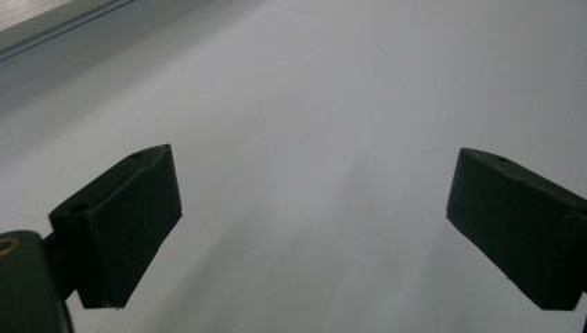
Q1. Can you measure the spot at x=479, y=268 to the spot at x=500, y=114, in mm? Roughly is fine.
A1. 101

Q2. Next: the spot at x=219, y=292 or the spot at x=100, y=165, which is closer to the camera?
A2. spot at x=219, y=292

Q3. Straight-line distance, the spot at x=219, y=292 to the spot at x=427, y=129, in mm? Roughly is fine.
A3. 137

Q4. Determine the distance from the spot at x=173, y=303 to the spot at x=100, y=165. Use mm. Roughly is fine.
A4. 77

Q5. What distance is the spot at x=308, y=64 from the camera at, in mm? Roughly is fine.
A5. 192

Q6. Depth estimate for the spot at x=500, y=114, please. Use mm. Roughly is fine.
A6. 180

